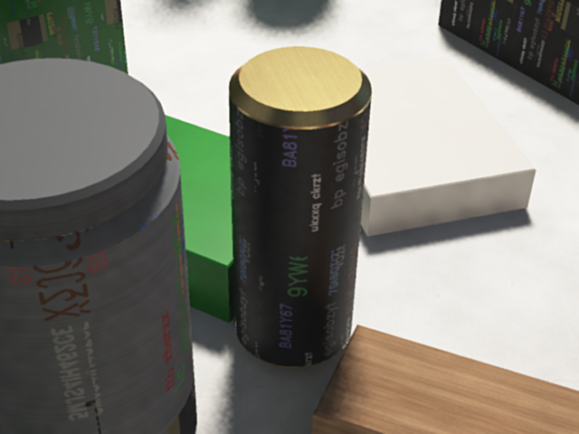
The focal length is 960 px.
* **nearer to lens (the box @ column 435, row 152 / the can @ column 297, row 201):** the can
* **pixel column 210, row 382 z-depth:** 41 cm
* **3D dist pixel column 210, row 382 to the can @ column 297, row 201:** 10 cm
* **viewer distance to pixel column 198, row 120:** 57 cm
* **extra depth of pixel column 559, row 77 over pixel column 74, row 311:** 30 cm
